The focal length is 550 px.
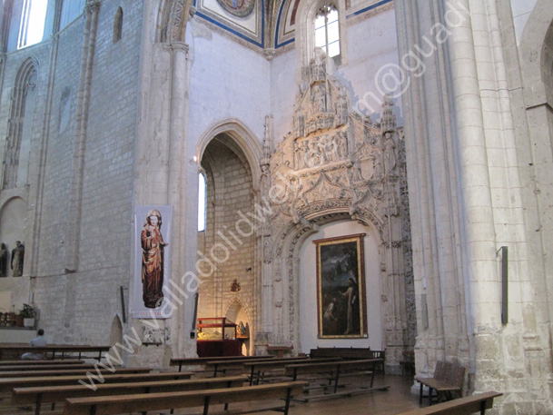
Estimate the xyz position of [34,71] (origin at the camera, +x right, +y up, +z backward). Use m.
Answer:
(-9.61, 5.40, -21.71)

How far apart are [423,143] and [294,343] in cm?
940

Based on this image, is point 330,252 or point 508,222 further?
point 330,252

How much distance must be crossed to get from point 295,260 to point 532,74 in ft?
33.9

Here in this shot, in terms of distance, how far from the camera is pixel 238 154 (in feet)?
62.2

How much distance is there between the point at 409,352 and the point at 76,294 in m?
9.87

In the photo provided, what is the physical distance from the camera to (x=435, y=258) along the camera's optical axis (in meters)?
8.65

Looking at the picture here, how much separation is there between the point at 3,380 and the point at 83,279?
35.3 ft

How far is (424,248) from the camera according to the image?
8850 millimetres

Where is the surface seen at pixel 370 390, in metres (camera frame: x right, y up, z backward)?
(1.67, -3.22, -9.67)

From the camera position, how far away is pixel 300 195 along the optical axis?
16999mm

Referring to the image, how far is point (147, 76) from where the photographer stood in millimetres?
15347

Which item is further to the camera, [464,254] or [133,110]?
[133,110]

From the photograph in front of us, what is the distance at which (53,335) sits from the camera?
17.1m

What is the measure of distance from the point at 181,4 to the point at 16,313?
1146cm

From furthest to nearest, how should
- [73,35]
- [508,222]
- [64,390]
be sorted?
[73,35] → [508,222] → [64,390]

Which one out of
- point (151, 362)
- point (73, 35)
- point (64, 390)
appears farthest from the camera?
point (73, 35)

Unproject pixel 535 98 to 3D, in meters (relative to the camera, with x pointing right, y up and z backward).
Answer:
(3.89, 1.64, -8.23)

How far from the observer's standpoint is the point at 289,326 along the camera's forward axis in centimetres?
1680

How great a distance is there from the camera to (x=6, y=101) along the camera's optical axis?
21.9 m

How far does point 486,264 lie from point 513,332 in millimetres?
968

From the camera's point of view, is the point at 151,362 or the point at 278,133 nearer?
the point at 151,362

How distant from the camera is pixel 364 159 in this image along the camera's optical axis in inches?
621
